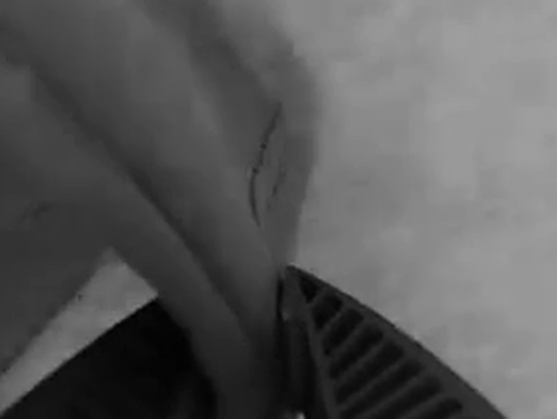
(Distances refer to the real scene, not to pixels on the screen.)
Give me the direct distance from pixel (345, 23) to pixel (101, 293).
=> Approx. 88 mm.
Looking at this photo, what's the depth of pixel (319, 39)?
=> Approx. 216 mm.
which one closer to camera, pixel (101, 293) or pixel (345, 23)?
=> Pixel (101, 293).
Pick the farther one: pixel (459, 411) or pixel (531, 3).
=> Pixel (531, 3).
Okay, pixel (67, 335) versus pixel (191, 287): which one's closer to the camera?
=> Pixel (191, 287).
